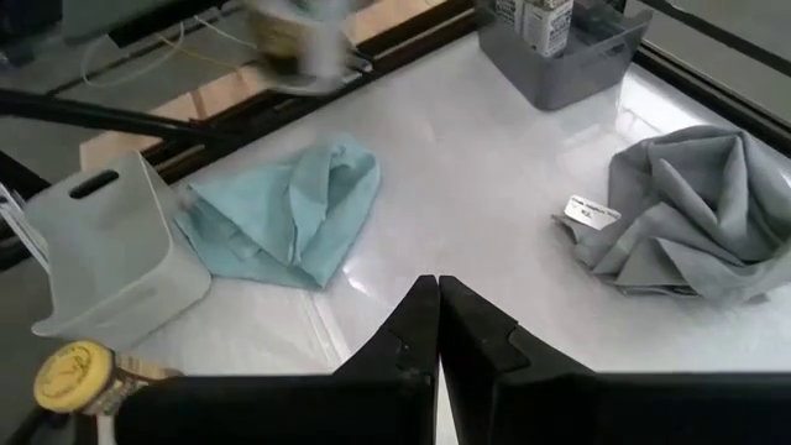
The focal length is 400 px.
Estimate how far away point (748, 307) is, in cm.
33.7
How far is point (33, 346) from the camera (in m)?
0.446
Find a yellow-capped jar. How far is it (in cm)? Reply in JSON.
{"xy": [89, 376], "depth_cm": 29.0}
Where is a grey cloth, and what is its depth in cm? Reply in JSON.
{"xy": [696, 242], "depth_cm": 32.1}
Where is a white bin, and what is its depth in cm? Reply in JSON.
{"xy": [116, 302], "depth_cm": 36.3}
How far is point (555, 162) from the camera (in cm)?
45.2
